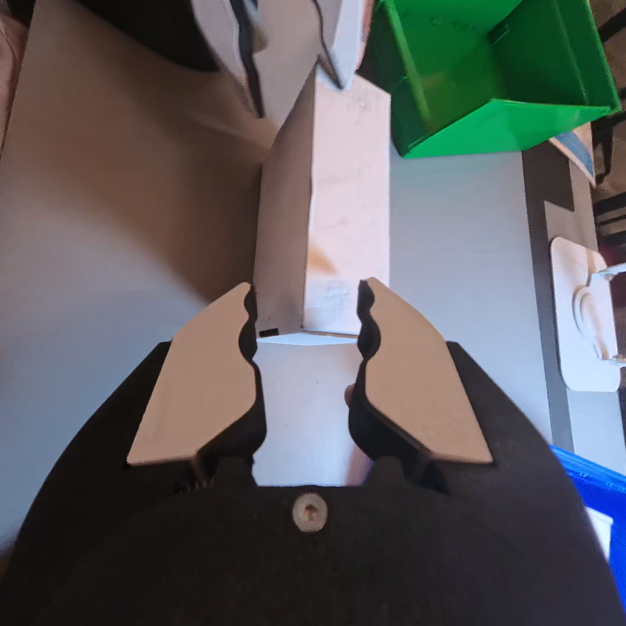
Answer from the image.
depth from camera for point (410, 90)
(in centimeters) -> Roughly 27.8 cm from the viewpoint.
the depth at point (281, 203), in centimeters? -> Looks like 18.9 cm.
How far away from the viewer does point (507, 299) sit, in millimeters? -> 385 mm.
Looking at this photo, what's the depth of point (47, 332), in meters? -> Estimated at 0.179 m.
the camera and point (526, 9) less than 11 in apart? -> No.
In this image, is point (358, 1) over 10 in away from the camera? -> No.
